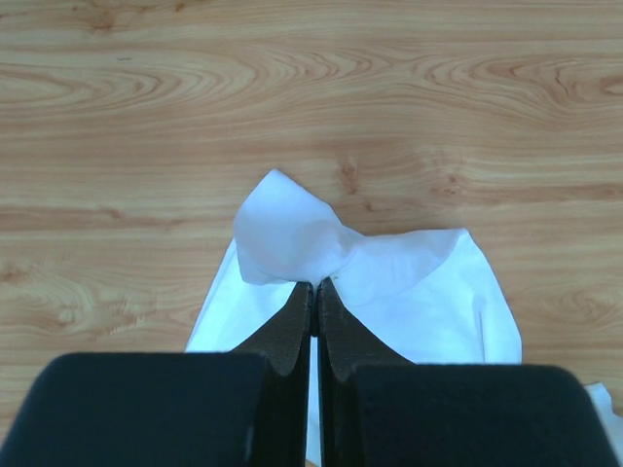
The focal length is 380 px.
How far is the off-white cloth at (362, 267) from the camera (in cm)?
33.2
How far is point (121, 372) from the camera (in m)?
0.032
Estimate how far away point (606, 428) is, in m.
0.334
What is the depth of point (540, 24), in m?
0.331
